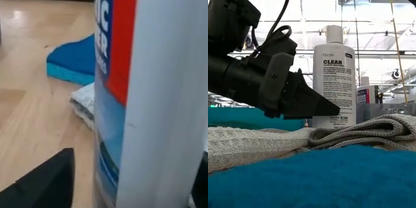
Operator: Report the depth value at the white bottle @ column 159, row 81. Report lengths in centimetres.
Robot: The depth is 5.5 centimetres.
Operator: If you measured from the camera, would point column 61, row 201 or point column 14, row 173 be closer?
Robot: Point column 61, row 201 is closer to the camera.
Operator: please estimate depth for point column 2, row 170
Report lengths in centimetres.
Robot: 16.6 centimetres from the camera.
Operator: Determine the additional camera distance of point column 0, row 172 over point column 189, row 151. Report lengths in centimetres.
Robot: 9.6 centimetres behind.
